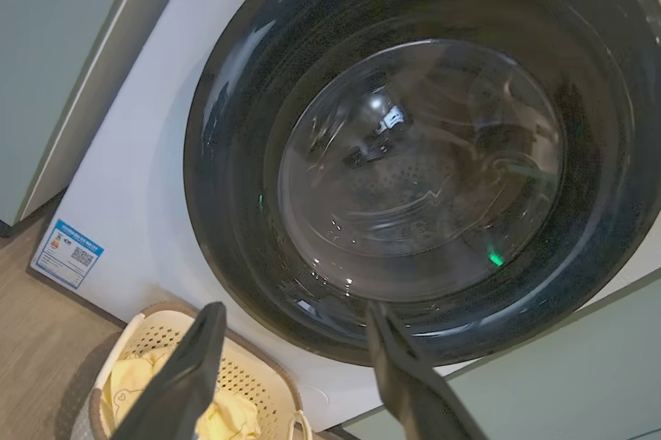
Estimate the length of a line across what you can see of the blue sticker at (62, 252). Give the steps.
Physical span ~ 6.9 cm
Opposite edges: (46, 241), (89, 270)
Apparent span = sqrt((89 - 46)**2 + (270 - 241)**2) = 52 px
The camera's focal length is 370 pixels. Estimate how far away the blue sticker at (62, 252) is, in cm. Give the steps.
Depth = focal length * physical span / apparent span = 370 * 6.9 / 52 = 49.1 cm
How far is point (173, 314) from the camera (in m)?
0.52
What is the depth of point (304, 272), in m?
0.47
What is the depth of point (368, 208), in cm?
44.3
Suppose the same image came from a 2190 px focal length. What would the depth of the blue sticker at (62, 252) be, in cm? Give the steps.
Depth = focal length * physical span / apparent span = 2190 * 6.9 / 52 = 290.6 cm
